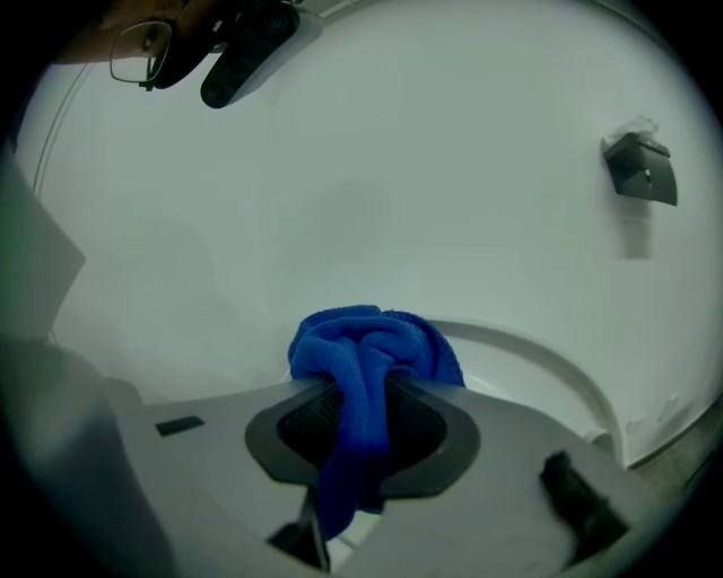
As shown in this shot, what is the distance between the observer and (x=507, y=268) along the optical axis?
0.256m

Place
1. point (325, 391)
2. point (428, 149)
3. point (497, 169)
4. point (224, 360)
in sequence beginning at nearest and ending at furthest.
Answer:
point (325, 391) → point (497, 169) → point (428, 149) → point (224, 360)

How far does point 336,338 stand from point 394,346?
3.6 centimetres

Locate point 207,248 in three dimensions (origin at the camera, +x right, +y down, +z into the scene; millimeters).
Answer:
(-464, -116, 396)

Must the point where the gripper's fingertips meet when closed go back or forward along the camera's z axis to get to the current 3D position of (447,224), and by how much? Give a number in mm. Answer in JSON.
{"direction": "forward", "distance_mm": 196}

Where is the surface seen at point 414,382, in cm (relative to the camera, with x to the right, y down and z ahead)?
(2.7, 5.1, 8.4)

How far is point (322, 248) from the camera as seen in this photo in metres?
0.449

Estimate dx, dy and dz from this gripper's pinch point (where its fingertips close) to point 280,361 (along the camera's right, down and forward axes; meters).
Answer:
(-0.313, 0.234, 0.486)

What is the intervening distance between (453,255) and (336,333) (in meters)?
0.290

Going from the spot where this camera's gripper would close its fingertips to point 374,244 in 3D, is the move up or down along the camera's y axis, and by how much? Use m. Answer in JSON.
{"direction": "up", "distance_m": 0.152}

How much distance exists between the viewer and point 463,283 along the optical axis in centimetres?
29.8

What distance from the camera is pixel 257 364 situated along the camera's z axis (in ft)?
1.720

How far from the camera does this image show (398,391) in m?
0.081

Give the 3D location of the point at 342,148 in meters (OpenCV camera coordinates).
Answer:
(-0.056, -0.380, 0.386)

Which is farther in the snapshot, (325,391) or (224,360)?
(224,360)

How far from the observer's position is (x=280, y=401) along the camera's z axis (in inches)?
2.33

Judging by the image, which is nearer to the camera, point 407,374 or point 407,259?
point 407,374

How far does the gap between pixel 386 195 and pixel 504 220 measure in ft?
0.805

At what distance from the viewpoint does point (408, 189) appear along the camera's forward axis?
1.079 ft

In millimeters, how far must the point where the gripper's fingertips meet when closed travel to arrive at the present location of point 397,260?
289

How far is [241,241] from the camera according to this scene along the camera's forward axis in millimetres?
490

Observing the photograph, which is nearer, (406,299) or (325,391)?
(325,391)

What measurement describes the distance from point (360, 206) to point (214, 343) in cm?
57.5

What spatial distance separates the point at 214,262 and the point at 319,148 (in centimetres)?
46.9

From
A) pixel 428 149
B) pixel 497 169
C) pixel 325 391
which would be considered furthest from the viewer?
pixel 428 149

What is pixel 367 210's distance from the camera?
1.234 ft

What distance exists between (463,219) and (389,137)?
270mm
